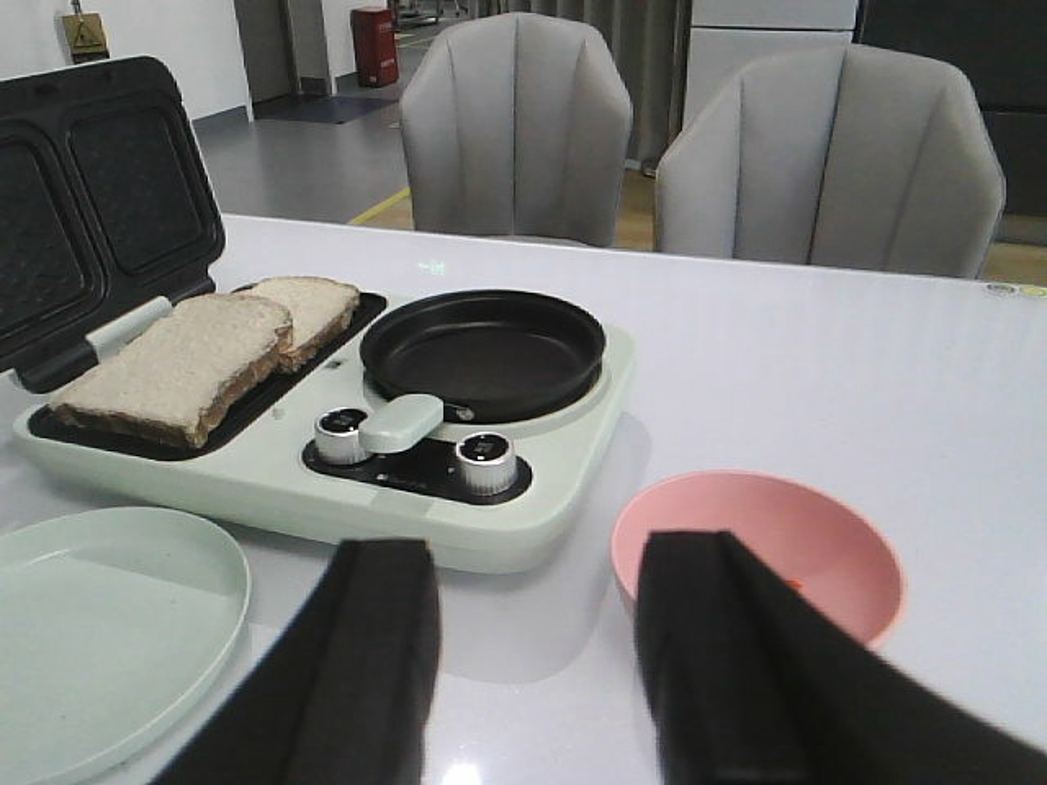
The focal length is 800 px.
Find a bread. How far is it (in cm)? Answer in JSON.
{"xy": [172, 383], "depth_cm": 48.7}
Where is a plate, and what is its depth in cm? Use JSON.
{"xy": [121, 597], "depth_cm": 43.7}
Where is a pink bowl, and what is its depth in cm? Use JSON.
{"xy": [805, 535], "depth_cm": 42.3}
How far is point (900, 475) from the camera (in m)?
0.534
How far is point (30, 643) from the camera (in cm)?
41.0
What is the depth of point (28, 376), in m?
0.516
